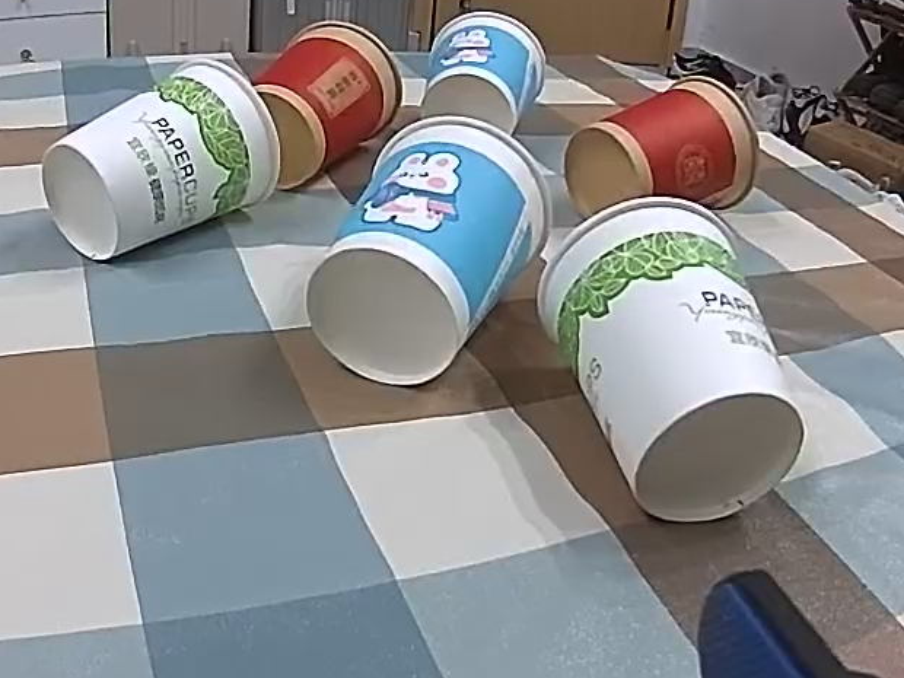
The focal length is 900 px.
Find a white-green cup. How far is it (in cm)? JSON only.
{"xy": [188, 149], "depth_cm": 36.9}
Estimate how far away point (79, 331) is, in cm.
33.3
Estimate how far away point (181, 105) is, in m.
0.377
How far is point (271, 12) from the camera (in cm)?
189.7
